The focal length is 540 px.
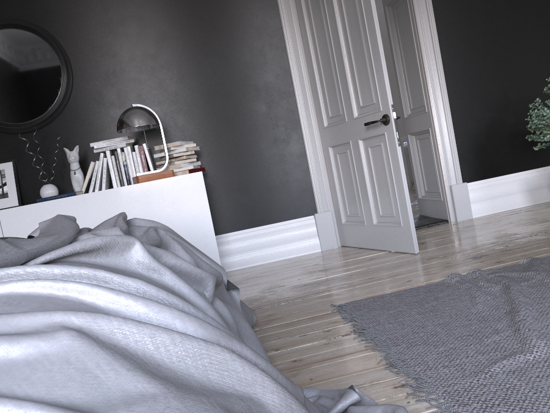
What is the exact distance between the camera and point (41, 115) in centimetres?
445

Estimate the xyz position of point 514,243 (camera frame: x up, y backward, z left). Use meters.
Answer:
(-0.25, -3.65, -1.61)

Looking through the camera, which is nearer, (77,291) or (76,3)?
(77,291)

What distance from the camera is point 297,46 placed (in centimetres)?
475

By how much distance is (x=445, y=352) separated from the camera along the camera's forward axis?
202 cm

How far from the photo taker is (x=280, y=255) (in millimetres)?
4769

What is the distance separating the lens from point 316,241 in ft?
15.8

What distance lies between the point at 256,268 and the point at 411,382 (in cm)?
280

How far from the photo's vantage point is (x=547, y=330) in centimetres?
204

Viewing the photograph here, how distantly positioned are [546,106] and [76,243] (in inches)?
193

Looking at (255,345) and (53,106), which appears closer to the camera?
(255,345)

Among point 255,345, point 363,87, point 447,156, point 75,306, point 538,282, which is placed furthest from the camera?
point 447,156

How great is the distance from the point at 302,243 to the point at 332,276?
1.10 metres

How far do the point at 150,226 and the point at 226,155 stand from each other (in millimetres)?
2499

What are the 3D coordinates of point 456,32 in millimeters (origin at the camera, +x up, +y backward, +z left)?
(1586, -4961, -1656)

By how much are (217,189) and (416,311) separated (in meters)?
2.52

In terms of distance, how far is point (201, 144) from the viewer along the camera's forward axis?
4.67 metres

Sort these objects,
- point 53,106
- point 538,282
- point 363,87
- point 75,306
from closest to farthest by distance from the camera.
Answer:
point 75,306
point 538,282
point 363,87
point 53,106

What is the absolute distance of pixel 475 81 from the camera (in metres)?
5.01

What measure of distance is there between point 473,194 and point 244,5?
268 cm

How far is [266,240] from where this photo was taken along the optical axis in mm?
4767

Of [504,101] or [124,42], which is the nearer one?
[124,42]

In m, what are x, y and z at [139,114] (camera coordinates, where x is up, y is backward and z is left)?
(0.67, -3.94, 0.99)
